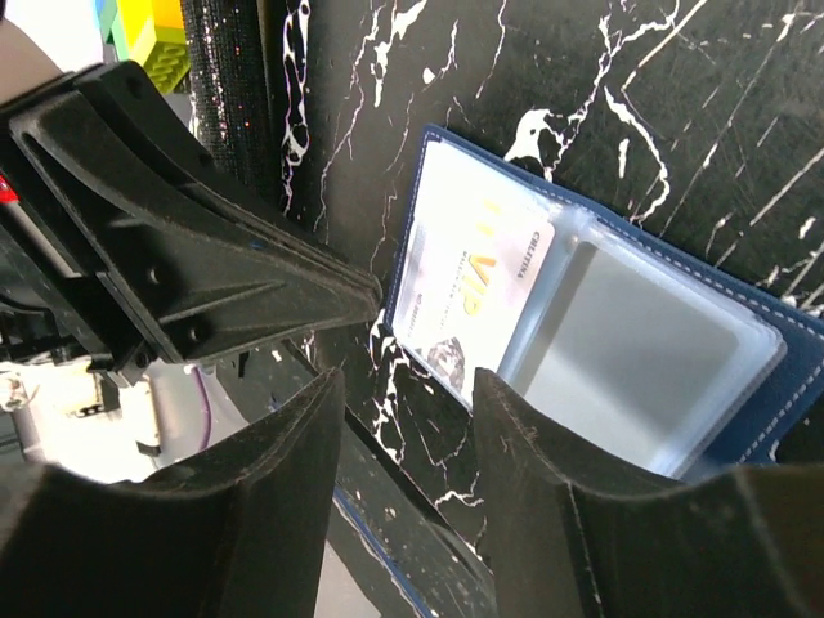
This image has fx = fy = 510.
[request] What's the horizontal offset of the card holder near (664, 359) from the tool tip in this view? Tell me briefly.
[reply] Around 7.6 centimeters right.
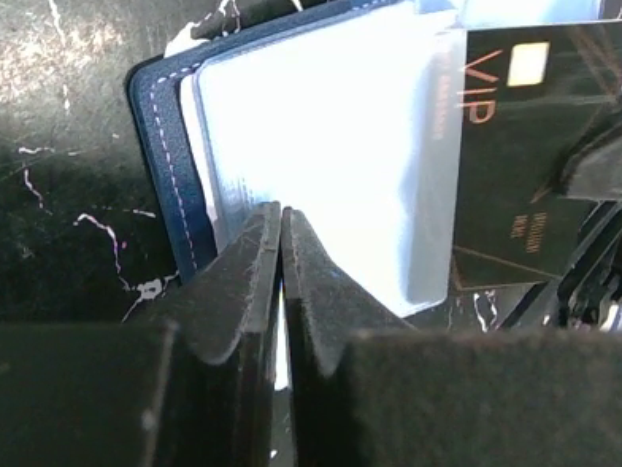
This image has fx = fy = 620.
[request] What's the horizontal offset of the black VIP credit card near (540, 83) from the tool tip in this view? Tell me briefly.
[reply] Around 6.7 centimeters right.
